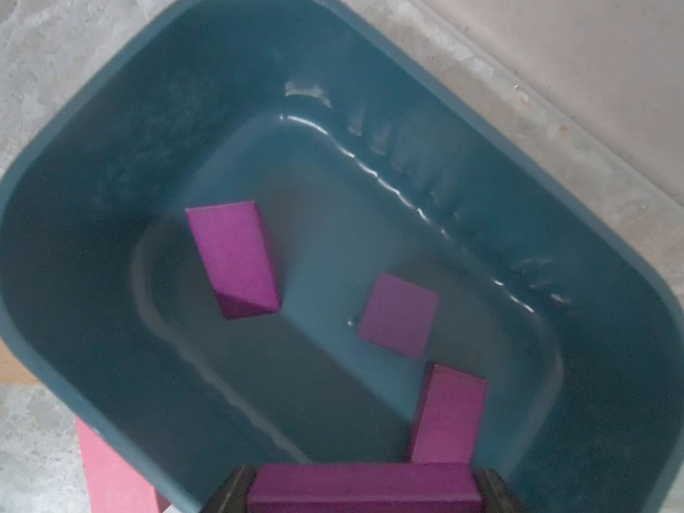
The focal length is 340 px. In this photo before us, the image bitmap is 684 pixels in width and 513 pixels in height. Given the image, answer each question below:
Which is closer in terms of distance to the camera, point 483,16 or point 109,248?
point 109,248

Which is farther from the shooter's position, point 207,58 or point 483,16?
point 483,16

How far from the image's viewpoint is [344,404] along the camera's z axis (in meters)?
0.17

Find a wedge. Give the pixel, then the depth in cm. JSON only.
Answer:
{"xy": [235, 255], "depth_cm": 16.5}

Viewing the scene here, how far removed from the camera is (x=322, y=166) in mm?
198

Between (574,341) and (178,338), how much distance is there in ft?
0.67

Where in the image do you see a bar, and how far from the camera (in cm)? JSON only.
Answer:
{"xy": [449, 415], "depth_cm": 15.8}

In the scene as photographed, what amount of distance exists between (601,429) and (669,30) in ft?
0.59

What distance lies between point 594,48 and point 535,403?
0.18 metres

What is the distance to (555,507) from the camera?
0.437ft

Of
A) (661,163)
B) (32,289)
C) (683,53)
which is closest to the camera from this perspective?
(32,289)

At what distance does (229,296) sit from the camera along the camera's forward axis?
173mm

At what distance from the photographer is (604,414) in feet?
0.46

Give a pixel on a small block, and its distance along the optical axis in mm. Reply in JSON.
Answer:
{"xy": [398, 313], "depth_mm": 153}

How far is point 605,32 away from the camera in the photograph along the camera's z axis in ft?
0.59

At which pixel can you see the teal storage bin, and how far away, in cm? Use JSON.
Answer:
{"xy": [103, 143], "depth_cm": 14.5}

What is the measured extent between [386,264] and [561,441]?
12.1cm

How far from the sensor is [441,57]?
0.716ft

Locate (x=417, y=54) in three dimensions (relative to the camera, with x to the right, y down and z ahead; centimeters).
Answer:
(4.8, -11.6, 21.8)

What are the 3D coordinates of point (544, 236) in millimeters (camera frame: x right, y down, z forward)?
(89, -8, 144)

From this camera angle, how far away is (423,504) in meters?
0.07
